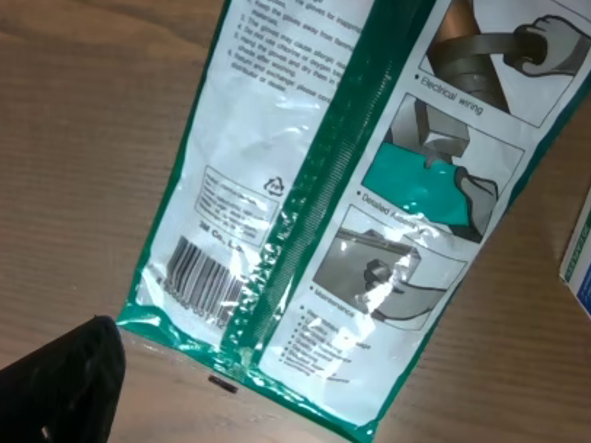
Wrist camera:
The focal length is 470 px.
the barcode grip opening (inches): 1.4
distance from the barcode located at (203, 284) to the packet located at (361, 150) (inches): 3.8
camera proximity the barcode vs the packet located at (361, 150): packet
